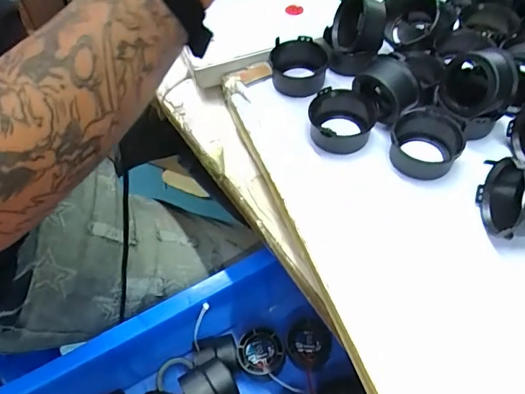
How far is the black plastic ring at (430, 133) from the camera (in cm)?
35.2
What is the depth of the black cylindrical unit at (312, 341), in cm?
53.1
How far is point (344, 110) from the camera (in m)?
0.358
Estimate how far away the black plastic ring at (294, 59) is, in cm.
40.7
